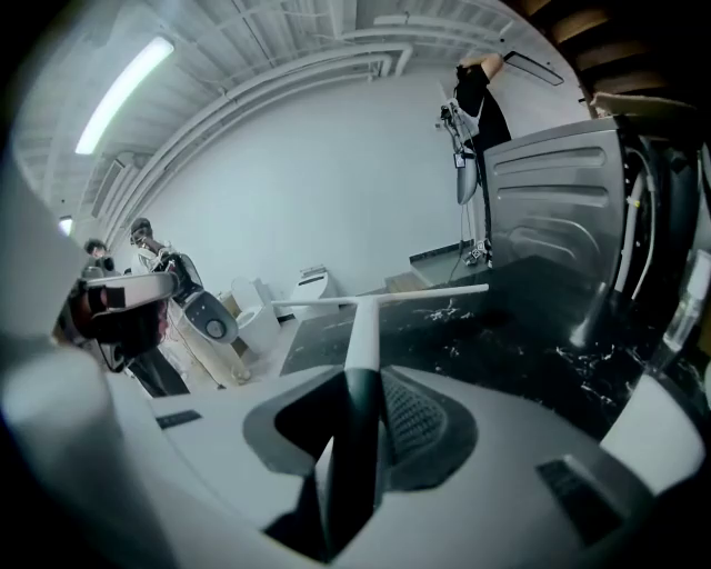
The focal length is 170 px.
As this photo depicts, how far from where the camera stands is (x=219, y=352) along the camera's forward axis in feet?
3.714

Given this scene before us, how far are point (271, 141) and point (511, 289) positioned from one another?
2275 mm

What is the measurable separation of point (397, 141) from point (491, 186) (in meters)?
1.501

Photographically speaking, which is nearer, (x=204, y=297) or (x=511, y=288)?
(x=511, y=288)

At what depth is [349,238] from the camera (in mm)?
1830

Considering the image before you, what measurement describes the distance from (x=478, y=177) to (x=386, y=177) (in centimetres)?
96.4

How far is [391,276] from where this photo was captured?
2.028 m

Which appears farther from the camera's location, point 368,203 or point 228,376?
point 368,203

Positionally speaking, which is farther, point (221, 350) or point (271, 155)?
point (271, 155)

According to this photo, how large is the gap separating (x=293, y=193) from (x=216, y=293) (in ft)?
5.776

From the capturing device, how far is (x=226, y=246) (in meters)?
1.741

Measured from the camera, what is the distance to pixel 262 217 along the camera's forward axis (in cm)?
167.1

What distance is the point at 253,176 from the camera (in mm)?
1502

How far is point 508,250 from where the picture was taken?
53.2cm

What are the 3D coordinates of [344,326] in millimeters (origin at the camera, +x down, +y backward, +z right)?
(73, -269, -24)

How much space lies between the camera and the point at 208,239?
1.688m

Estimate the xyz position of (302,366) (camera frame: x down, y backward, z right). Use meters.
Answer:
(0.113, -0.205, -0.076)
